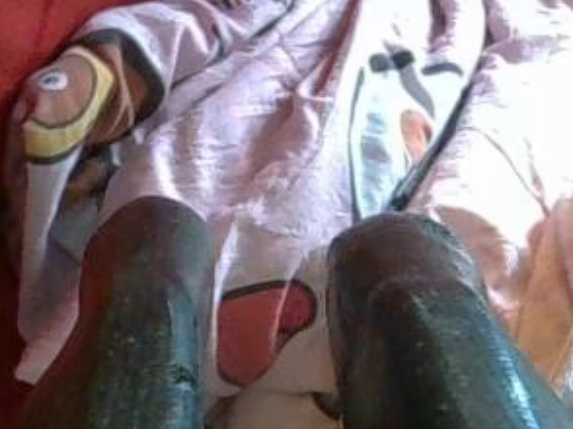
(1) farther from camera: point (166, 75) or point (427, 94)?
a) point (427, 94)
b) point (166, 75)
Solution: a
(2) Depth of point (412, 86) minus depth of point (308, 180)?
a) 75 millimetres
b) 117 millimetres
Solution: a
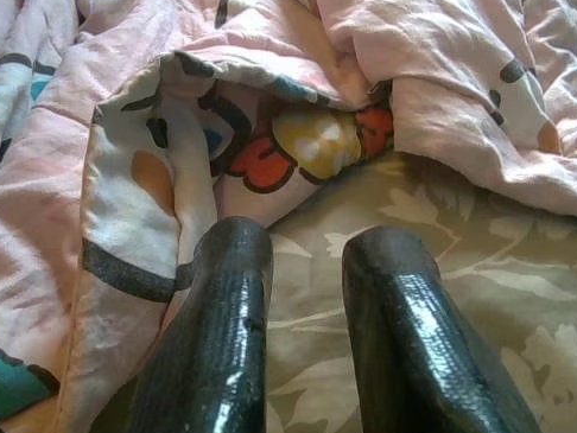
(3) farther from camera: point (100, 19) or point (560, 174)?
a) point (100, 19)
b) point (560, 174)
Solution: a
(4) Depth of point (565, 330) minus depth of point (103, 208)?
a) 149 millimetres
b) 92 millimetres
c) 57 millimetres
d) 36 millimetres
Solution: c
